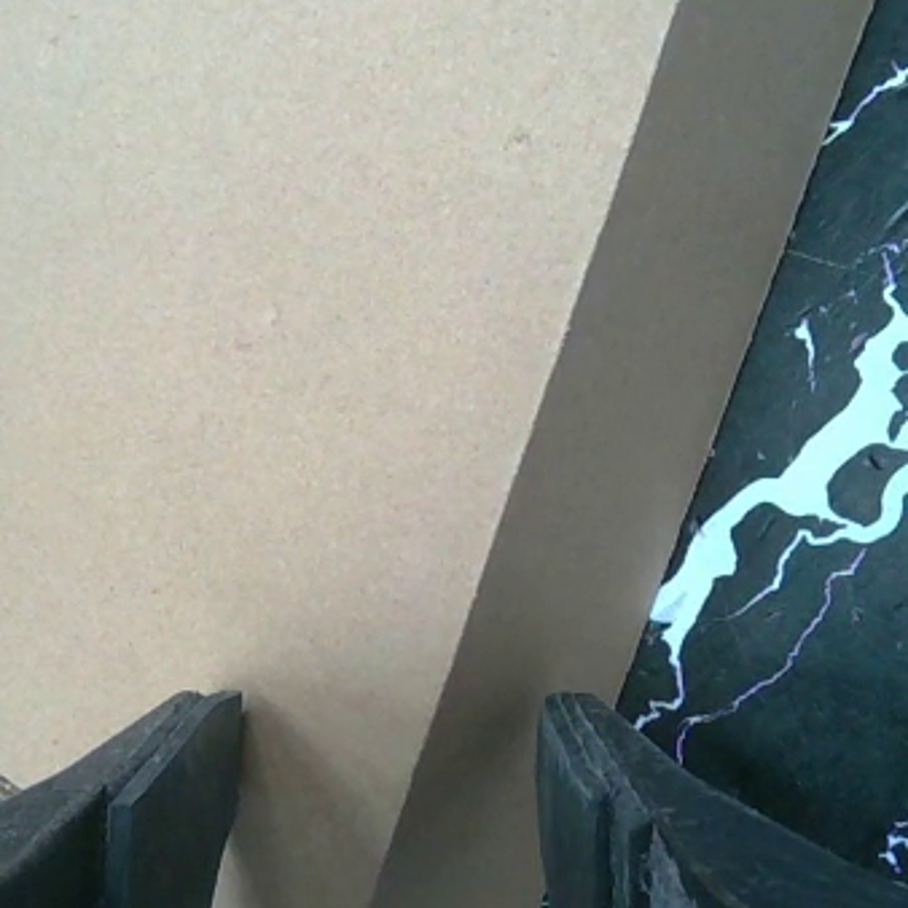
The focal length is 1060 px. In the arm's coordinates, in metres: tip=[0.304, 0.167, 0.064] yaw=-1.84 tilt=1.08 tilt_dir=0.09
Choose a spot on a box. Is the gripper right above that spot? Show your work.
Box: at (253, 315)
Where the gripper would land: (379, 714)
Offset right in the image ≈ -0.011 m
Offset up in the image ≈ 0.056 m
Image right, in the arm's axes = (cos(yaw), sin(yaw)) = (cos(-1.84), sin(-1.84)) = (-0.266, -0.964)
Image up, in the arm's axes = (-sin(yaw), cos(yaw)) = (0.964, -0.266)
Move = offset right × image right + offset up × image up = -0.011 × (-0.266, -0.964) + 0.056 × (0.964, -0.266) = (0.057, -0.004) m
Target = tip + move = (0.304, 0.167) + (0.057, -0.004) = (0.361, 0.163) m
Length of the move = √(0.057² + (-0.004)²) = 0.057 m
Lined up (within 0.02 m)? 0.057 ≥ 0.02, so no
